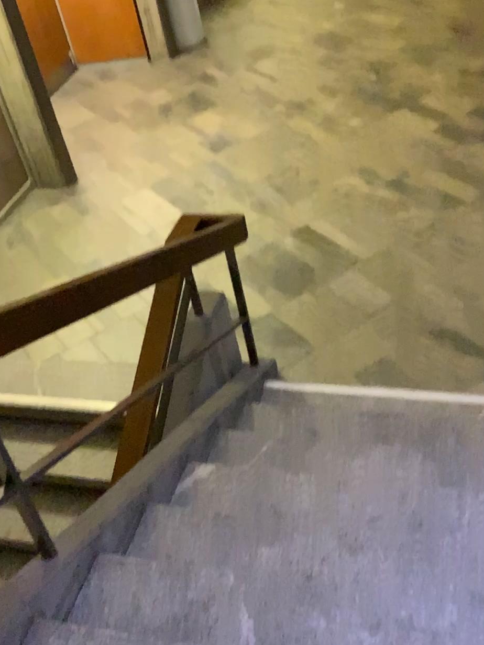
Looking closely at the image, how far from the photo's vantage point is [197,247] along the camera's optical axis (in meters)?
3.19

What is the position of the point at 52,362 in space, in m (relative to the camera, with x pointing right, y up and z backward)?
(-1.11, -0.23, -4.89)

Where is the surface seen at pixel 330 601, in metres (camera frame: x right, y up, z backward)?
(0.24, -0.77, -2.30)

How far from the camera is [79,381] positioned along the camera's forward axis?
467cm

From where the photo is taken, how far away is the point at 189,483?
3.07 metres

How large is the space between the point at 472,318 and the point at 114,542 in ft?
8.05

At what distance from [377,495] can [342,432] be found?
1.92 ft

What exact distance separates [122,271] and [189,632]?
1149mm

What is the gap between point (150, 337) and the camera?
130 inches

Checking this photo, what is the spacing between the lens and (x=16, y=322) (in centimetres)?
226

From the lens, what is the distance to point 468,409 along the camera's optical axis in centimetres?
357

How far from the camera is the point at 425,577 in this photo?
7.74ft

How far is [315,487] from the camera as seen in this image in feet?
9.69

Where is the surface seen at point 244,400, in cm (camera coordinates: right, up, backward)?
(1, -36, -383)

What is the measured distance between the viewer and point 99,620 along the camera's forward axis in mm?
2296
